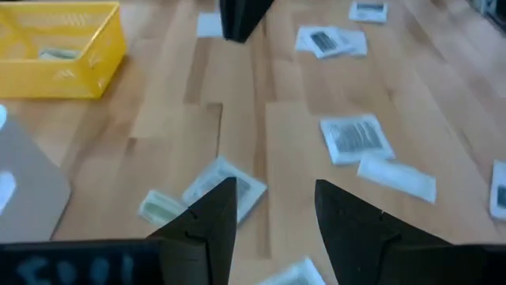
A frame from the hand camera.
How far is the white packet from the end of the gripper fingers, in inches? No need to be exact.
Answer:
around 5 inches
Tell me how much farther the gripper must advance to line up with the pale strip. Measure in inches. No need to be exact.
Answer:
around 3 inches
Where's the pale strip relative to the claw, left or right?
Answer:
left
